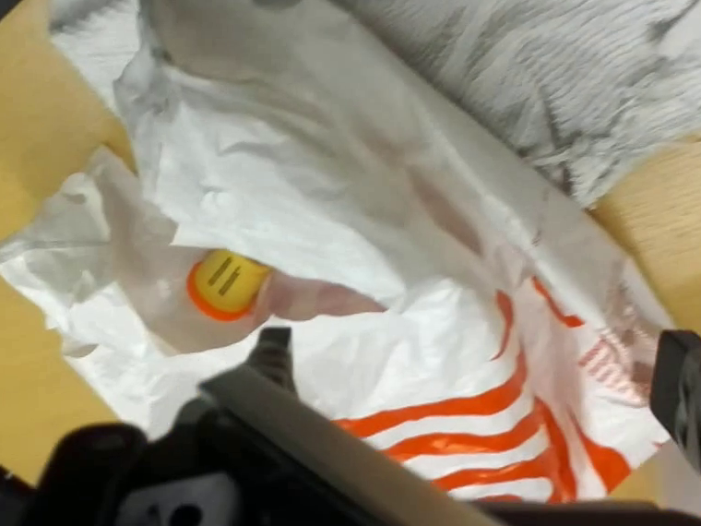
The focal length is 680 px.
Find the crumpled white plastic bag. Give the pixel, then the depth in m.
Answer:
[346, 169], 0.303 m

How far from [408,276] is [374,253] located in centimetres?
1.9

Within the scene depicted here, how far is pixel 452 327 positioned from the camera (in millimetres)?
328

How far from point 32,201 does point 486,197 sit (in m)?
0.35

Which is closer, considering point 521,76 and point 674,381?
point 674,381

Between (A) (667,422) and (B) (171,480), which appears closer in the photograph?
(B) (171,480)

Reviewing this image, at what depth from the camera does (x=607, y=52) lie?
13.60 inches

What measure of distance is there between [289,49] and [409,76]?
0.201 ft

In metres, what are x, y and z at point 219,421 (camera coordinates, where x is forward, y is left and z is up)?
(0.111, 0.021, -0.026)

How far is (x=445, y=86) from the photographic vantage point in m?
0.37

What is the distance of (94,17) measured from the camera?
1.239ft

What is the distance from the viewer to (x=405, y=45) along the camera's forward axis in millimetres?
359

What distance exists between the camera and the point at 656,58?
1.124ft

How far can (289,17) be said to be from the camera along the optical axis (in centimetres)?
33.1

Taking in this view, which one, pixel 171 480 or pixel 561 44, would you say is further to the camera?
pixel 561 44

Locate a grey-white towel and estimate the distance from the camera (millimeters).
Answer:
(493,30), 348 millimeters

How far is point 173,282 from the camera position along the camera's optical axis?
449mm

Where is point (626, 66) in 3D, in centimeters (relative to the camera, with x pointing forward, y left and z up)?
(34.9, -14.2, 10.1)
